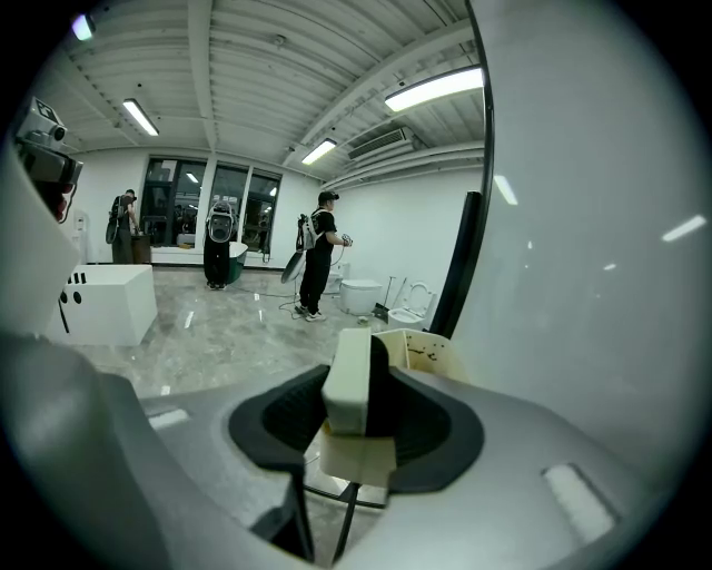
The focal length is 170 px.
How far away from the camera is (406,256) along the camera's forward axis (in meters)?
2.716

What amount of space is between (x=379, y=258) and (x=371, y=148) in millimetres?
1932

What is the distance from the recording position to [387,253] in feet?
9.893

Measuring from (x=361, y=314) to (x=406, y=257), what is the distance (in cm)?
120.8

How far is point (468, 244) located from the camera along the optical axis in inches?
5.87

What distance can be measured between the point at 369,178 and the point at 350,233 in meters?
1.304

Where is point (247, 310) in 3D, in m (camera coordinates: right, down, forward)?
(-1.485, 0.350, 2.058)

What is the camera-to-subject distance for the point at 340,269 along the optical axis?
356.2cm

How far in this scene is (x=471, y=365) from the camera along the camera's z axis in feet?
0.339

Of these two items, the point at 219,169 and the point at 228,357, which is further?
the point at 219,169

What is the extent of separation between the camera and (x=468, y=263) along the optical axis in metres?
0.147

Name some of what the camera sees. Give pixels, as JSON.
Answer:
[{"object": "eraser", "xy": [348, 383]}]

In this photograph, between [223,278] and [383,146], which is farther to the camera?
[223,278]

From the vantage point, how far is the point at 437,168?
2121mm

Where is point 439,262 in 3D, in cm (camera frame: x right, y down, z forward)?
(121.2, -32.2, 227.2)

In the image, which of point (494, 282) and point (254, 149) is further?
point (254, 149)

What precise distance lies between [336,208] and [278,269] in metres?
2.339

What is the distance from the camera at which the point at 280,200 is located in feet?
13.007
